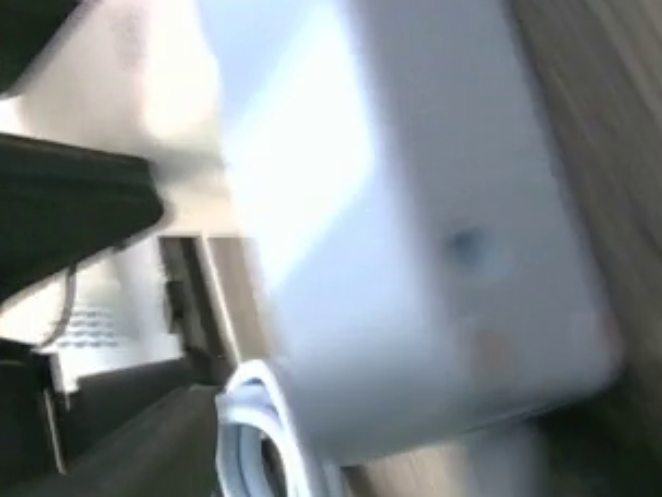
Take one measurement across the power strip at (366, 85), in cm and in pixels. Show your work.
True size ≈ 4.3 cm
Edges: (222, 128), (517, 42)
Apparent size = √((517 − 222)² + (128 − 42)²) = 307 px
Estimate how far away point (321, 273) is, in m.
0.107
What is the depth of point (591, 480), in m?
0.098
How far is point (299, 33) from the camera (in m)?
0.107
